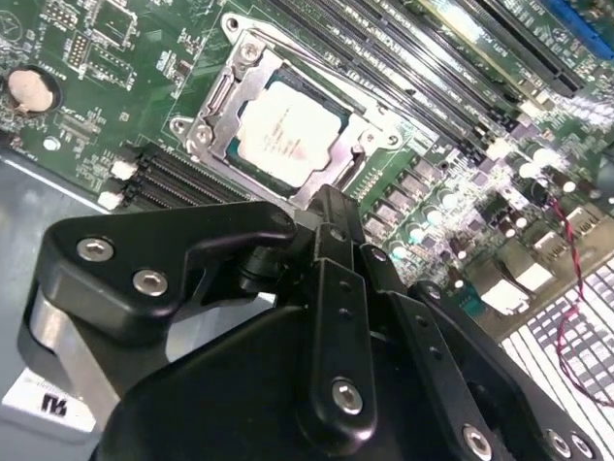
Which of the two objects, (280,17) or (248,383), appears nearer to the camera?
(248,383)

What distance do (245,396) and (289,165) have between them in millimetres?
149

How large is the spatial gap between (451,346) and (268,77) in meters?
0.140

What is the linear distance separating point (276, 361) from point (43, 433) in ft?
0.355

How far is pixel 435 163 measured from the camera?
20.9 cm

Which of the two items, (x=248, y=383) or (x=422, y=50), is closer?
(x=248, y=383)

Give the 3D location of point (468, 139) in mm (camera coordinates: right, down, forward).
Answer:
(83, -47, 196)

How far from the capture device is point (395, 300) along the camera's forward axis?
0.102m

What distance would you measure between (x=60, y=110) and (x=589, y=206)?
11.31 inches

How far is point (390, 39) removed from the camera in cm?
17.5

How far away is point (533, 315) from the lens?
216 mm

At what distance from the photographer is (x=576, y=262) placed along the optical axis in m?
0.187

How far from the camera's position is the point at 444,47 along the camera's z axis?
0.580 feet

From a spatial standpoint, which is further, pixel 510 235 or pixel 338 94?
pixel 510 235

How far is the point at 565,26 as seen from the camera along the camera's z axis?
6.79 inches

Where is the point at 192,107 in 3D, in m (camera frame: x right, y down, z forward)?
(-0.058, -0.063, 0.194)

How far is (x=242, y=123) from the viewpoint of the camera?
0.627 feet

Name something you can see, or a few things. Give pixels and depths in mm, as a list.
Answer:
- cpu [289, 133]: 191 mm
